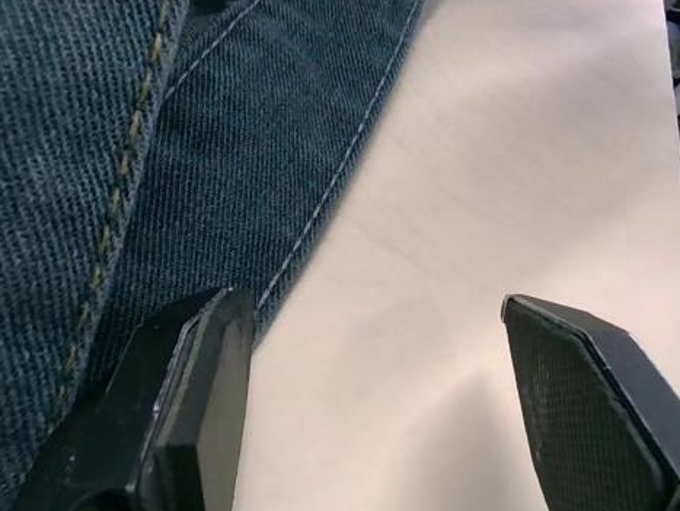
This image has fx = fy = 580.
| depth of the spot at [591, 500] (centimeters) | 6.6 |
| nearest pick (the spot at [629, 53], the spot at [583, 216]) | spot at [583, 216] |
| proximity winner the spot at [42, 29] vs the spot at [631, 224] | spot at [42, 29] |
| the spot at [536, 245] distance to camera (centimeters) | 13.8 |
